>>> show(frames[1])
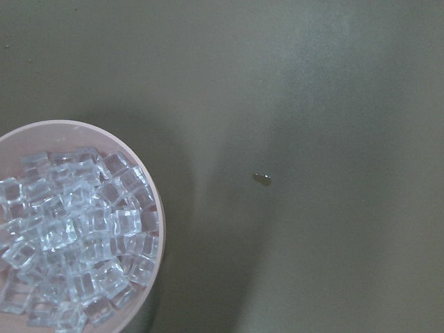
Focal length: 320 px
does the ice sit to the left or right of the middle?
left
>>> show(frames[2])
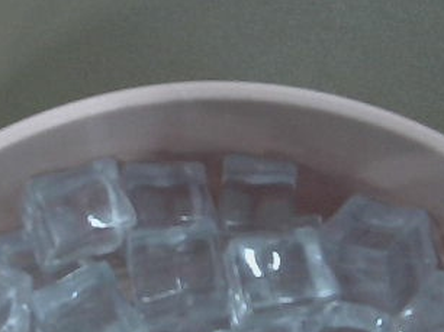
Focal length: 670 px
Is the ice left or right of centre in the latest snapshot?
right
